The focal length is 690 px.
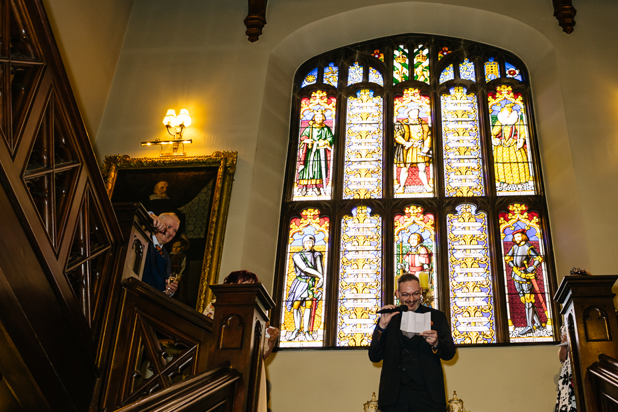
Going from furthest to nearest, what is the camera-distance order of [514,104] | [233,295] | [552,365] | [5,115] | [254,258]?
[514,104] → [254,258] → [552,365] → [233,295] → [5,115]

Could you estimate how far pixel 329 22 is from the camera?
26.6ft

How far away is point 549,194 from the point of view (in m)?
6.61

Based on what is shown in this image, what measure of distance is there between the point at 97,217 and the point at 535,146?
4862 mm

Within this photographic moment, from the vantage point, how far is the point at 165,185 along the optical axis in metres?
6.89

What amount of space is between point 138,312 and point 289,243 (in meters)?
3.07

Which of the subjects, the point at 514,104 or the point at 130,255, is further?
the point at 514,104

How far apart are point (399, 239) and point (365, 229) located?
374 mm

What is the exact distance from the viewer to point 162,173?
7.00 meters

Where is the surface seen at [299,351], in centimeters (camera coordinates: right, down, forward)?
(-8, 124, 586)

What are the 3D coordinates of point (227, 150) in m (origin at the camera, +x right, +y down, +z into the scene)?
(-0.77, -0.52, 7.11)

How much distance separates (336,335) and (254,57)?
3.37 meters

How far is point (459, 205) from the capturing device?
682 centimetres

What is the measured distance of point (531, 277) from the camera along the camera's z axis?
6.21m

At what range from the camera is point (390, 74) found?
8.13m

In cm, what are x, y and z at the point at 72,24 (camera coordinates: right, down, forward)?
(-218, -168, 724)

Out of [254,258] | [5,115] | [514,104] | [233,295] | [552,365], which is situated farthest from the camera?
[514,104]

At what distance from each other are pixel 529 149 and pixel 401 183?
1.43 meters

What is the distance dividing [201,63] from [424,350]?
5.21 m

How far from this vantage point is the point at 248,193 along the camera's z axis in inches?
263

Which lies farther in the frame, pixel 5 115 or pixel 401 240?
pixel 401 240

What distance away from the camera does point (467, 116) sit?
24.9 feet

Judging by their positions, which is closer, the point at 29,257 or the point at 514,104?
the point at 29,257
